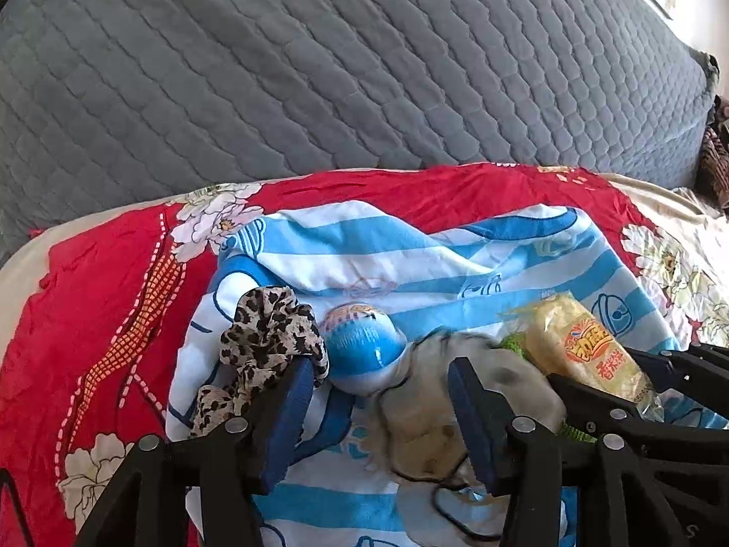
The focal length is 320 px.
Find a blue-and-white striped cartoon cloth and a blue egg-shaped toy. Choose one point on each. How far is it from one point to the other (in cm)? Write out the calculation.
Blue-and-white striped cartoon cloth: at (336, 534), depth ≈ 11.3 cm
Blue egg-shaped toy: at (364, 345), depth ≈ 14.3 cm
Gap across the image ≈ 9.2 cm
Depth gap = 14.3 - 11.3 = 3.0 cm
Straight-line distance = √(gap across the image² + depth gap²) = √(9.2² + 3.0²) = 9.7 cm
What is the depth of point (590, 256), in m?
0.221
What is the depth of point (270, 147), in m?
0.371
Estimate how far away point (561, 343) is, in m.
0.129
